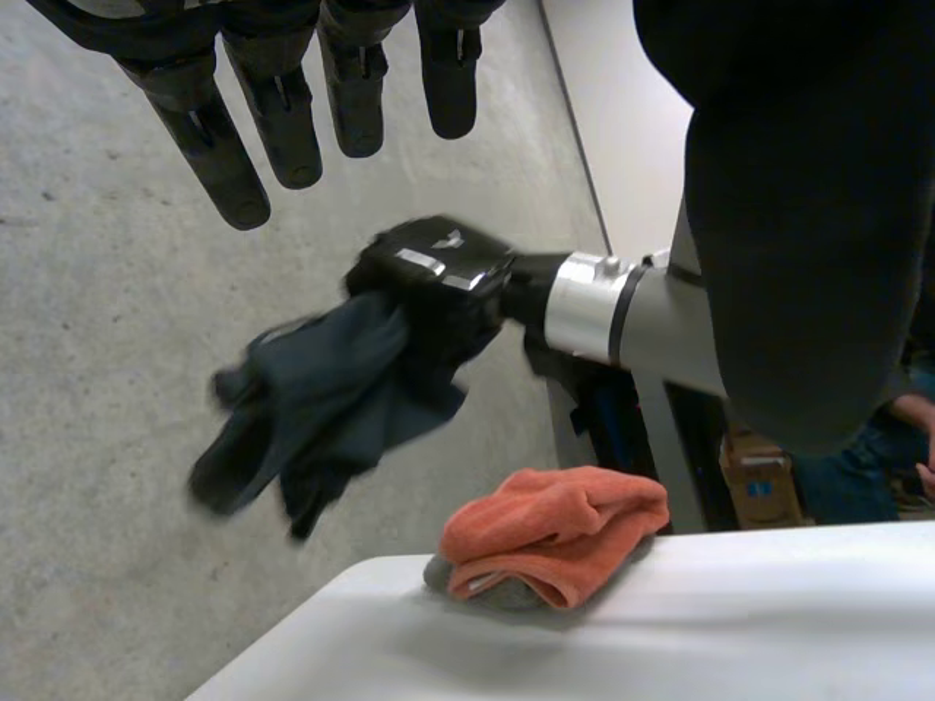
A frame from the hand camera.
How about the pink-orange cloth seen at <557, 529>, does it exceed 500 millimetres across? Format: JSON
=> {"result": false}
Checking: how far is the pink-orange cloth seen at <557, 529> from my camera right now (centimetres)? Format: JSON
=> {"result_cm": 56.9}
